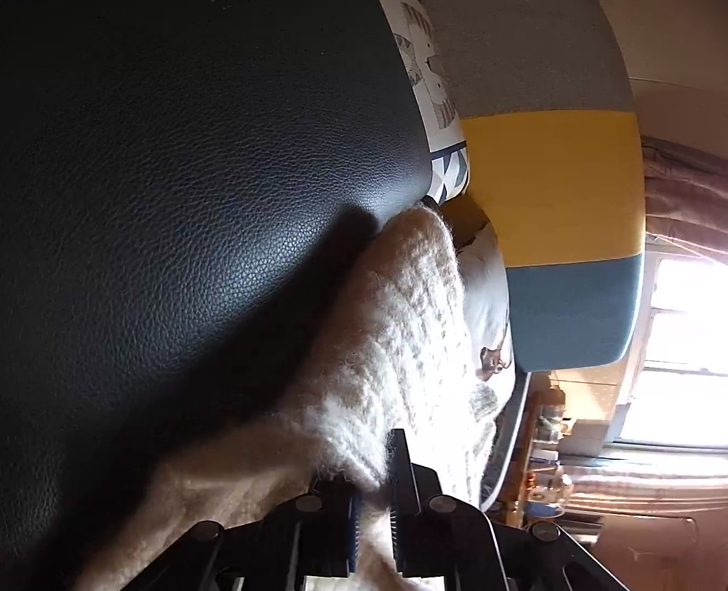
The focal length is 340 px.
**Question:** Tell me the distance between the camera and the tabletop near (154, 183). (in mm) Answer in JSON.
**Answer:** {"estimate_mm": 88}

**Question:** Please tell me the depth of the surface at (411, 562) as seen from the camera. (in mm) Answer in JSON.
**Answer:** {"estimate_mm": 61}

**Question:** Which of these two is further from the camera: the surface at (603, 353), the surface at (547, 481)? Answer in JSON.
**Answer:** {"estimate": "surface at (547, 481)"}

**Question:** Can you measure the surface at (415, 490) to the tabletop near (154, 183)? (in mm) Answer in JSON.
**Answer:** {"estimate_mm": 122}

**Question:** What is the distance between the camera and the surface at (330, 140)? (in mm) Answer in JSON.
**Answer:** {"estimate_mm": 160}

